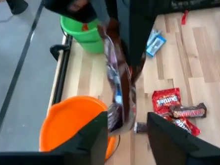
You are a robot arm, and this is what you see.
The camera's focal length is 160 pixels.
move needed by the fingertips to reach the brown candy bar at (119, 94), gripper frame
0.6 cm left, 1.6 cm up and 0.4 cm forward in the gripper frame.
